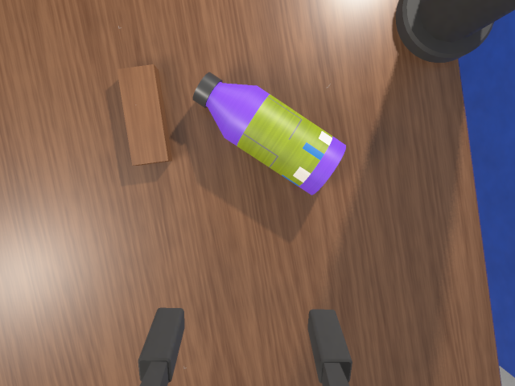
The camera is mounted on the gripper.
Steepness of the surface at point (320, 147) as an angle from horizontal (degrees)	21
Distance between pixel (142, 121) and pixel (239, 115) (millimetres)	100
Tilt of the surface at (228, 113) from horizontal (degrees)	36
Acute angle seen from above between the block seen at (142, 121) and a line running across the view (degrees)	82
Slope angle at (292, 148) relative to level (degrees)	9
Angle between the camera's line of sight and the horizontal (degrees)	86
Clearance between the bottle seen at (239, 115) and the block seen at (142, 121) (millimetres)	33
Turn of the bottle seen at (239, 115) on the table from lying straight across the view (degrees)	33
